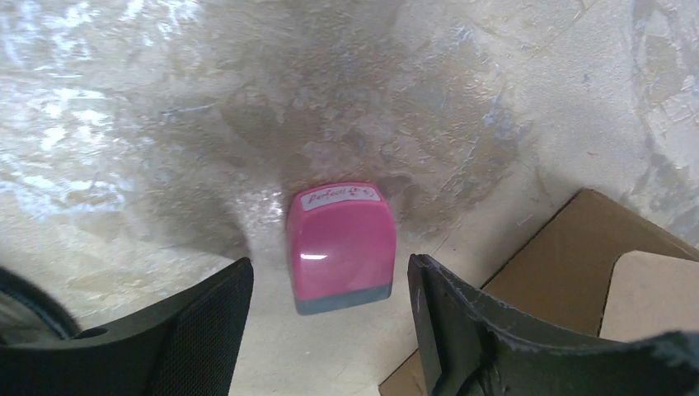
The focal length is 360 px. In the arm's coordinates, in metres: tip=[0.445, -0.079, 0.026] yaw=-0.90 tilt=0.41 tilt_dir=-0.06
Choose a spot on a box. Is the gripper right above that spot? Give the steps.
Box: pixel (551, 280)
Where the gripper would land: (335, 259)
Offset right in the picture ≈ 0.111 m
Offset up in the picture ≈ -0.031 m
Picture right, in the arm's axes = (cos(yaw), sin(yaw)) = (cos(-0.90), sin(-0.90)) = (0.622, -0.783)
Picture up, in the arm's axes = (-sin(yaw), cos(yaw)) = (0.783, 0.622)
Move = offset right * picture right + offset up * picture up = 0.111 * (0.622, -0.783) + (-0.031) * (0.783, 0.622) = (0.045, -0.106) m
Target = tip + move = (0.445, -0.079) + (0.045, -0.106) = (0.490, -0.185) m
Length of the move = sqrt(0.045^2 + (-0.106)^2) = 0.115 m
Lined up (within 0.02 m)? 0.115 >= 0.02, so no
